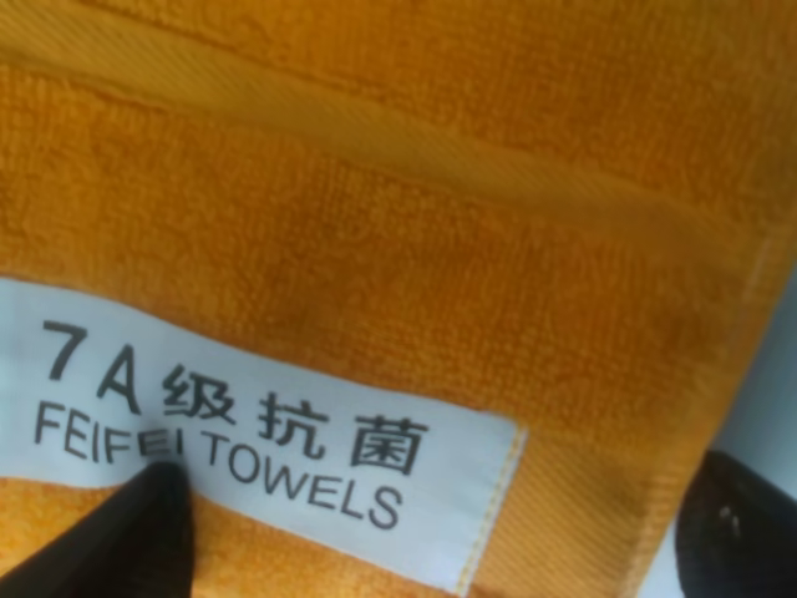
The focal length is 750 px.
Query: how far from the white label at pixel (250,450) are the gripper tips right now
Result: The gap is 3.4 cm.
